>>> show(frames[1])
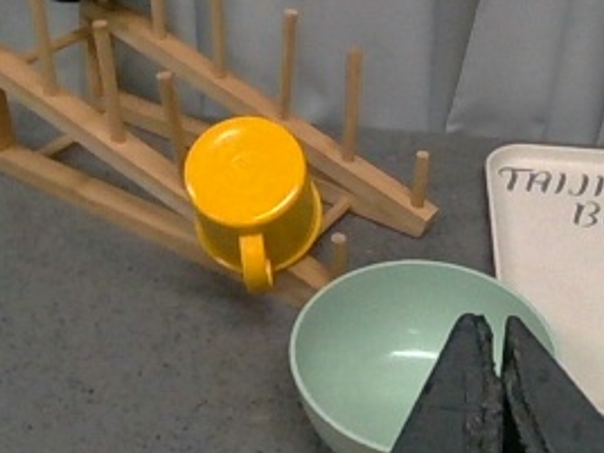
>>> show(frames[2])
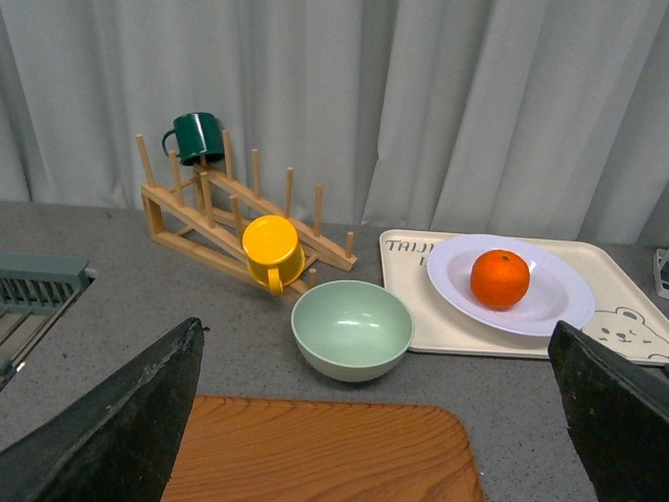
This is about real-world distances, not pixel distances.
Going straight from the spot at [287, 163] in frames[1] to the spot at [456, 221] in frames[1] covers 191mm.
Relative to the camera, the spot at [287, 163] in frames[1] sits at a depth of 494mm.
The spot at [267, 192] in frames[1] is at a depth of 489mm.
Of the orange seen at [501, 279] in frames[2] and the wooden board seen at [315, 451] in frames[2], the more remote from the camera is the orange.
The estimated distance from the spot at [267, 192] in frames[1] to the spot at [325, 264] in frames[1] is 122mm.
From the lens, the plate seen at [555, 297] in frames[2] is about 601mm away.
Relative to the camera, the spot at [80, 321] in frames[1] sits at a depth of 555mm.
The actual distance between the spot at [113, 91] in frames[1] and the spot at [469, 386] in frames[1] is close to 511mm.
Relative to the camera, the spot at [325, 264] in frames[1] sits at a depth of 597mm.
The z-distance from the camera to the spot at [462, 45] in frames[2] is 602mm.
